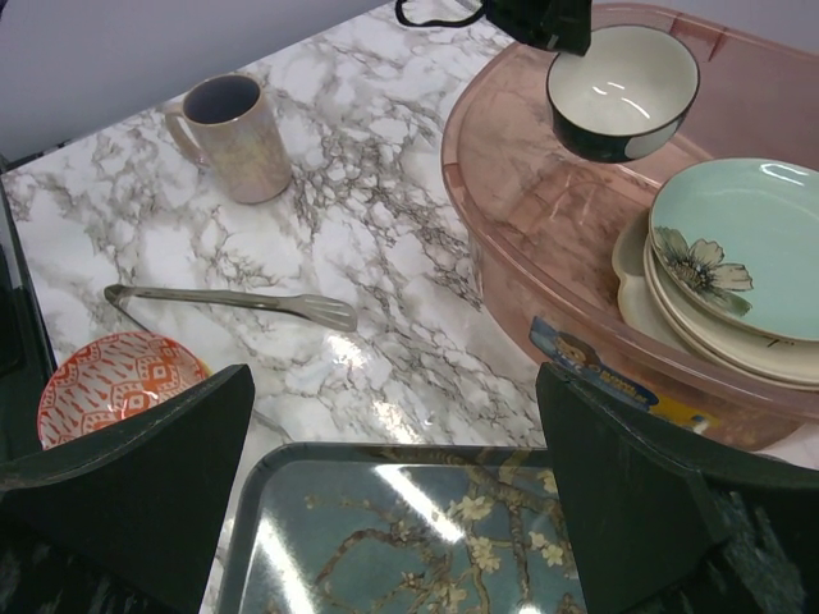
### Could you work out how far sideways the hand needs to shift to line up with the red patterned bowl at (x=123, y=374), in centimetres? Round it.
Estimate: 23 cm to the left.

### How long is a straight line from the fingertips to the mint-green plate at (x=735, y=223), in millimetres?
Approximately 422 mm.

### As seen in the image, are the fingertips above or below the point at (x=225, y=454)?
The fingertips appear above the point at (x=225, y=454) in the image.

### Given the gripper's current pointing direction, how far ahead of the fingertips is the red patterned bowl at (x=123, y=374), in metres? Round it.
Around 0.14 m forward.

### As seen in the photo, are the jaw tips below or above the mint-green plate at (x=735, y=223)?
The jaw tips appear below the mint-green plate at (x=735, y=223) in the photo.

